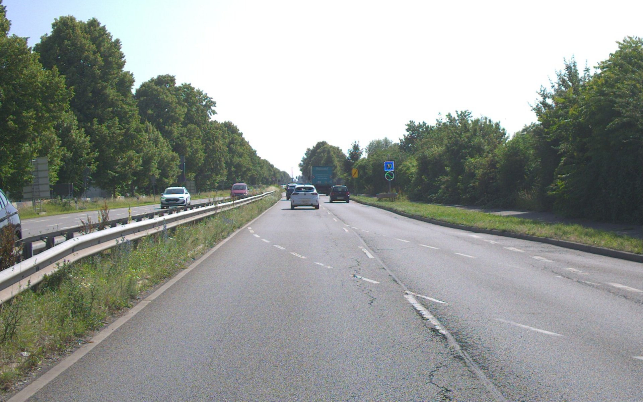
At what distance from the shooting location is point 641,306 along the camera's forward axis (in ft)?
49.7

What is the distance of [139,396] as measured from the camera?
816 cm

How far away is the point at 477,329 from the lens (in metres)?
12.2

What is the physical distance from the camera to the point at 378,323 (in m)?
12.6

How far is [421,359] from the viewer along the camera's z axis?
10.1 meters

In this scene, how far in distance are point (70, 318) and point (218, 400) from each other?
353 cm

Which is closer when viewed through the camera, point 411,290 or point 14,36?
point 411,290

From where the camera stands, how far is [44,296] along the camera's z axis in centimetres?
1171

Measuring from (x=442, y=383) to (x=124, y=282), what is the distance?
22.6 ft

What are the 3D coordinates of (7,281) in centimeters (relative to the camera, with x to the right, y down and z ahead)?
(-289, 78, 1063)

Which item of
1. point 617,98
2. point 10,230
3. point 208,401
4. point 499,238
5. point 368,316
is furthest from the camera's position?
point 617,98

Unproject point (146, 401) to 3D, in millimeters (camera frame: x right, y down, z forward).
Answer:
(-1207, 1421, 8037)

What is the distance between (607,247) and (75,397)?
65.9ft

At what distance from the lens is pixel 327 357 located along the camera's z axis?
10.1 meters

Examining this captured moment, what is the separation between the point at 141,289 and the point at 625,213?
26.5 m

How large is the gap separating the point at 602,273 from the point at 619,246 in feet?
18.6

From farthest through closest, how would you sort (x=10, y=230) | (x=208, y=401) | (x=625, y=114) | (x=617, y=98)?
(x=625, y=114), (x=617, y=98), (x=10, y=230), (x=208, y=401)

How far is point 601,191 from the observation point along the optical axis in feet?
131

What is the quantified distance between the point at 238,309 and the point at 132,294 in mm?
1287

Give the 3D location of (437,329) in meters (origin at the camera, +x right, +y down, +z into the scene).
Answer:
(1.25, 1.39, 12.15)

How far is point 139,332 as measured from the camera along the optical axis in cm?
1153
